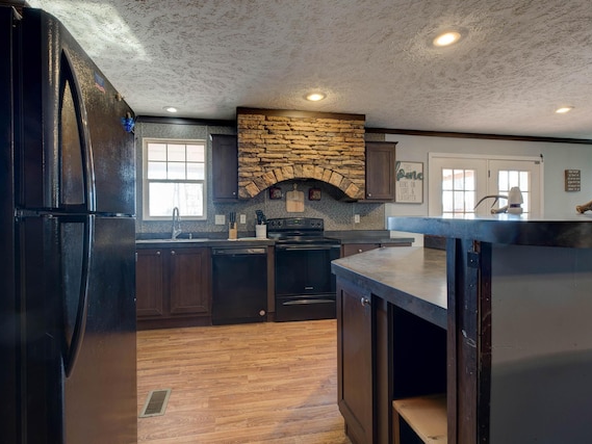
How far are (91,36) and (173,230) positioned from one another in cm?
223

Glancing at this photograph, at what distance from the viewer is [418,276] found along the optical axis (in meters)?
1.27

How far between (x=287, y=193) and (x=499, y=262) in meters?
3.63

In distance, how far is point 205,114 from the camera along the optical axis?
3.85m

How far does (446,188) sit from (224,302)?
3833mm

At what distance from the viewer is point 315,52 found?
241 cm

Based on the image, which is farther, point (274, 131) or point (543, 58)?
point (274, 131)

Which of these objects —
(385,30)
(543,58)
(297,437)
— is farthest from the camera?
(543,58)

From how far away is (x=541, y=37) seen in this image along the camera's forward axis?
2295 mm

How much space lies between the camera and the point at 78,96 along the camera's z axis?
0.86m

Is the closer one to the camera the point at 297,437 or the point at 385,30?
the point at 297,437

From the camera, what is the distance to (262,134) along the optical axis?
369cm

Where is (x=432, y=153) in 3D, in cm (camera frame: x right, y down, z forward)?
(214, -108, 478)

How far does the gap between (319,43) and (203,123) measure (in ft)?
7.35

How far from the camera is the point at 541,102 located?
359 cm

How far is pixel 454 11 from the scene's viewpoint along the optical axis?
196 centimetres

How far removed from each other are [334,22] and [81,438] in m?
2.50

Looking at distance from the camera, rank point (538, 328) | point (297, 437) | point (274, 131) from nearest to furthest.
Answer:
point (538, 328)
point (297, 437)
point (274, 131)

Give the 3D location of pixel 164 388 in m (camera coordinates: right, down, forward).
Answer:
(-0.95, 1.20, 2.12)

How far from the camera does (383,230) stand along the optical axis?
4.57 meters

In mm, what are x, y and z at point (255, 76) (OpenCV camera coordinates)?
(-387, -1377, 2812)

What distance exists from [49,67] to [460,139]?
5.36 meters
